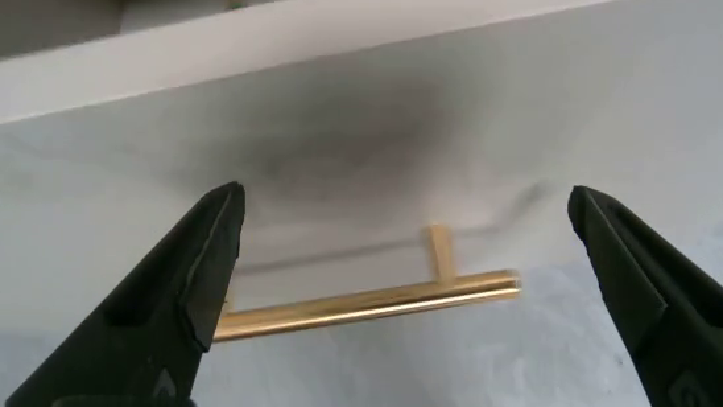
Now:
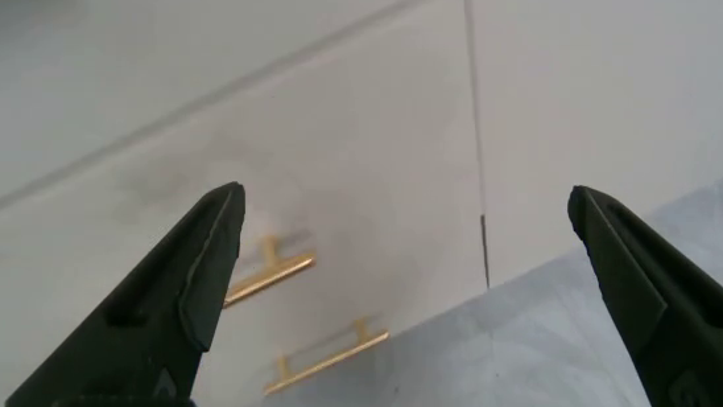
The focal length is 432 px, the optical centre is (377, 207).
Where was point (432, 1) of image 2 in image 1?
out of view
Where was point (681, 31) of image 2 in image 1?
out of view
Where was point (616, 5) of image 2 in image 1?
out of view
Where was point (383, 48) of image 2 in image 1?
out of view
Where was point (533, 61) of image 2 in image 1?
out of view
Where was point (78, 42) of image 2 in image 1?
out of view
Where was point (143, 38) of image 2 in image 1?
out of view
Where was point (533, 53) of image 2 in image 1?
out of view
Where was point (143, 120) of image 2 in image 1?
out of view
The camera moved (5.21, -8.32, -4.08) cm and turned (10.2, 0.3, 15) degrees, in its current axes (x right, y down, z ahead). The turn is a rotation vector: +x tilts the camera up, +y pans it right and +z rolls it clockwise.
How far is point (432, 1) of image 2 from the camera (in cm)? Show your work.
In image 1: out of view, so can't triangulate
Depth: about 22.7 cm
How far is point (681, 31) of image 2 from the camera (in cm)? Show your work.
In image 1: out of view, so can't triangulate
Depth: about 32.9 cm
